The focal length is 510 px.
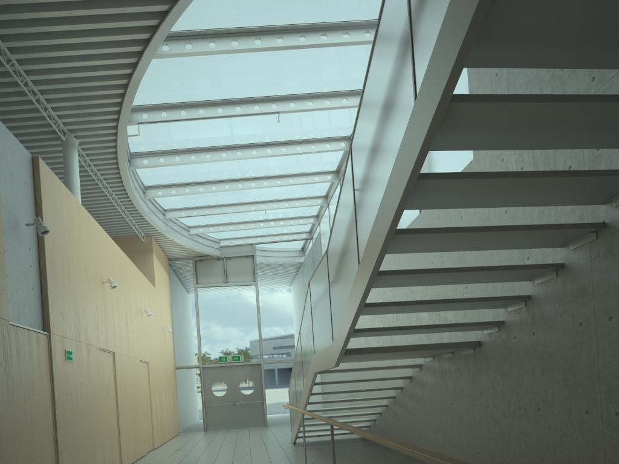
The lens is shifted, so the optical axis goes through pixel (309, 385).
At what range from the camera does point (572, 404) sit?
3975 mm

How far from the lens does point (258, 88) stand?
8138 mm

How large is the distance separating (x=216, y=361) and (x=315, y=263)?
455 centimetres

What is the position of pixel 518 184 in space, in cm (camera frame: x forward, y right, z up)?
(301, 123, 118)

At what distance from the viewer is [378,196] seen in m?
3.38

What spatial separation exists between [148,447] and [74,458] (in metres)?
4.98

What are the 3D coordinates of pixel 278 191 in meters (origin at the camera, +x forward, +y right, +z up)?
(12.94, -0.77, 4.90)

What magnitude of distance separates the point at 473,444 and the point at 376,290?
4.38 m

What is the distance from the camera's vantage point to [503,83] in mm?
4642

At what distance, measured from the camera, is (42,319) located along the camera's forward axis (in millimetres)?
5921

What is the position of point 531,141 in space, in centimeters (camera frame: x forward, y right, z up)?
(280, 121, 133)

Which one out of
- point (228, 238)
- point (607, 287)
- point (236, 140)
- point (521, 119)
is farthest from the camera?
point (228, 238)

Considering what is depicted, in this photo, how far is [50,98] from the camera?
6.90 metres

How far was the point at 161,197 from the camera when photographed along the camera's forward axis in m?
12.3

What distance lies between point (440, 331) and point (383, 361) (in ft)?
13.2

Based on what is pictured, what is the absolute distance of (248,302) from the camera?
1691 centimetres

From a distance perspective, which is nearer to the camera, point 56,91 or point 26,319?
point 26,319

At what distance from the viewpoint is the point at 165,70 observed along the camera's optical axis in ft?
24.1

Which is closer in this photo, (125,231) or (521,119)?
(521,119)

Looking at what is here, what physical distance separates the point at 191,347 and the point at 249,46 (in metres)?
10.9

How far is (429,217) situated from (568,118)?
4143 millimetres

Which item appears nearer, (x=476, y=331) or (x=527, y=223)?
(x=527, y=223)

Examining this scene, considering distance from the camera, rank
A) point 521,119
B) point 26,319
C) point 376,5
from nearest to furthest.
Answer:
point 521,119
point 26,319
point 376,5
